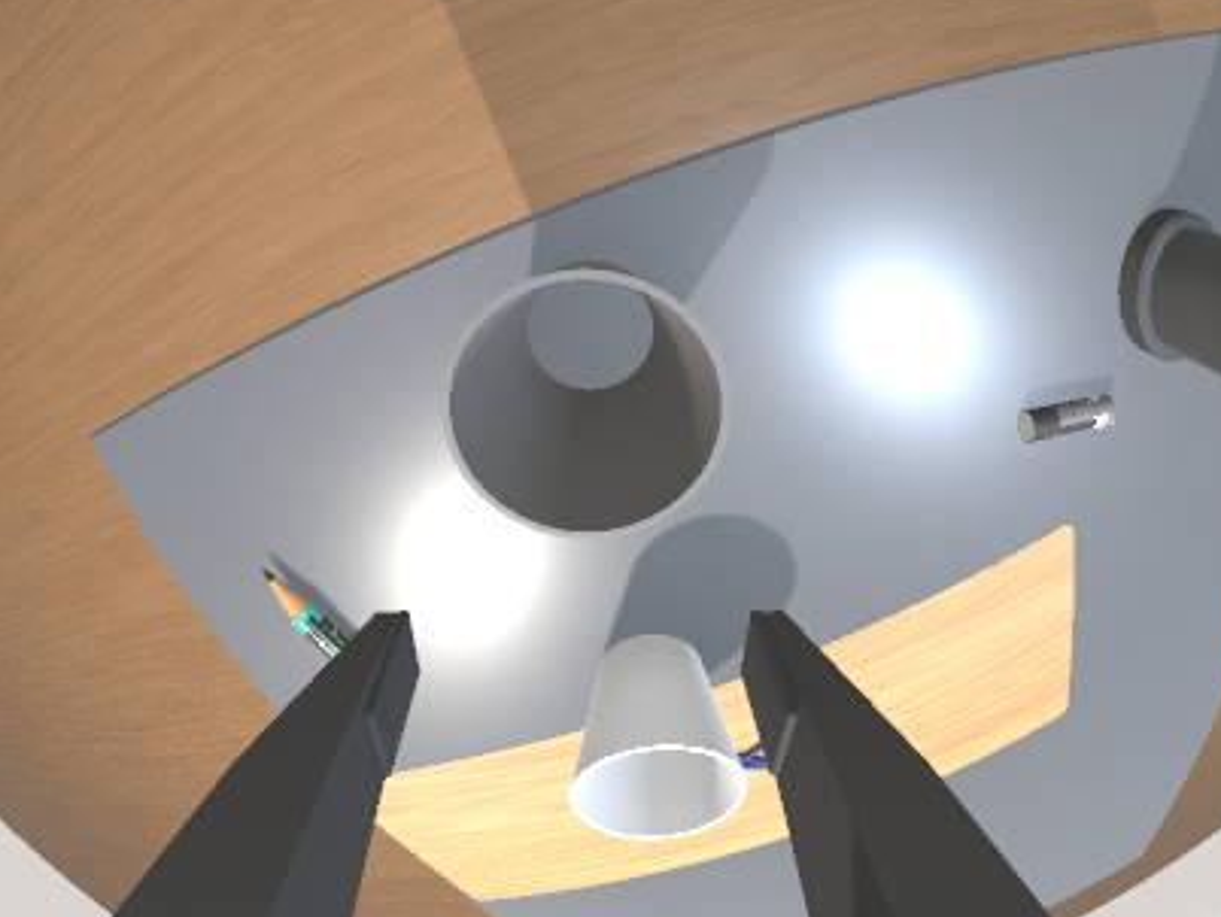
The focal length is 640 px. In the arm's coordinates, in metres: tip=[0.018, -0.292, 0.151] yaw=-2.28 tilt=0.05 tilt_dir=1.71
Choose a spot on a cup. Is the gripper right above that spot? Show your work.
Cup: pixel (584, 402)
Spot straight below the gripper: (592, 343)
Gap right in the image ~ -0.003 m
Gap up in the image ~ -0.024 m
Image right, in the arm's axes = (cos(yaw), sin(yaw)) = (cos(-2.28), sin(-2.28)) = (-0.651, -0.759)
Image up, in the arm's axes = (-sin(yaw), cos(yaw)) = (0.759, -0.651)
Move = gap right * image right + gap up * image up = -0.003 * (-0.651, -0.759) + (-0.024) * (0.759, -0.651) = (-0.016, 0.018) m
Target = tip + move = (0.018, -0.292) + (-0.016, 0.018) = (0.002, -0.274) m
Distance to move = sqrt((-0.016)**2 + 0.018**2) = 0.024 m
Lined up (within 0.02 m)? 0.024 >= 0.02, so no
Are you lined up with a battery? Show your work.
Battery: pixel (1064, 417)
Spot straight below the gripper: (592, 343)
Gap right in the image ~ 0.260 m
Gap up in the image ~ -0.030 m
Image right, in the arm's axes = (cos(yaw), sin(yaw)) = (cos(-2.28), sin(-2.28)) = (-0.651, -0.759)
Image up, in the arm's axes = (-sin(yaw), cos(yaw)) = (0.759, -0.651)
Move = gap right * image right + gap up * image up = 0.260 * (-0.651, -0.759) + (-0.030) * (0.759, -0.651) = (-0.192, -0.178) m
Target = tip + move = (0.018, -0.292) + (-0.192, -0.178) = (-0.174, -0.470) m
Distance to move = sqrt((-0.192)**2 + (-0.178)**2) = 0.262 m
Lined up (within 0.02 m)? 0.262 >= 0.02, so no
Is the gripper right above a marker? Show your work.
Marker: pixel (308, 617)
Spot straight below the gripper: (592, 343)
Gap right in the image ~ -0.168 m
Gap up in the image ~ -0.163 m
Image right, in the arm's axes = (cos(yaw), sin(yaw)) = (cos(-2.28), sin(-2.28)) = (-0.651, -0.759)
Image up, in the arm's axes = (-sin(yaw), cos(yaw)) = (0.759, -0.651)
Move = gap right * image right + gap up * image up = -0.168 * (-0.651, -0.759) + (-0.163) * (0.759, -0.651) = (-0.014, 0.234) m
Target = tip + move = (0.018, -0.292) + (-0.014, 0.234) = (0.004, -0.058) m
Distance to move = sqrt((-0.014)**2 + 0.234**2) = 0.234 m
Lined up (within 0.02 m)? 0.234 >= 0.02, so no
